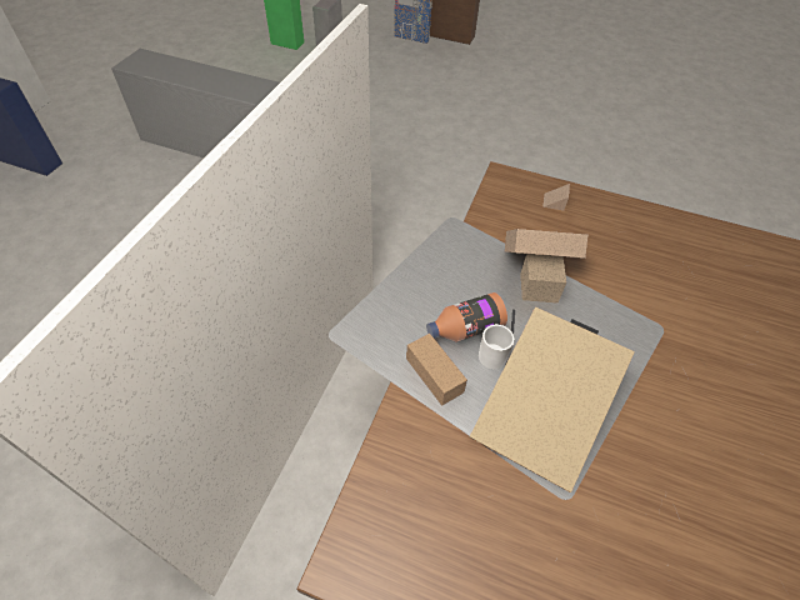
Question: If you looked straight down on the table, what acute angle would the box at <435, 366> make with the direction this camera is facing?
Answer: roughly 35 deg

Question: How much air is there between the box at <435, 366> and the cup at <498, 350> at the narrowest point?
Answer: roughly 6 cm

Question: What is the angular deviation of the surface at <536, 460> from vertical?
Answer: roughly 69 deg

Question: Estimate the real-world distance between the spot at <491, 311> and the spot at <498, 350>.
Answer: roughly 9 cm

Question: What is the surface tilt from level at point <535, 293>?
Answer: roughly 90 deg

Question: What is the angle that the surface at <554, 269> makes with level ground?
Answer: roughly 0 deg

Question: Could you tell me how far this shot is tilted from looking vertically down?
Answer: roughly 38 deg

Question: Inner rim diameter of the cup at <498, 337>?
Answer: roughly 5 cm

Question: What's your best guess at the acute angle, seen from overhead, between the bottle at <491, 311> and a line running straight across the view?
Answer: roughly 22 deg

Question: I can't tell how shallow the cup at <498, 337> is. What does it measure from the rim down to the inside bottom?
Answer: roughly 6 cm

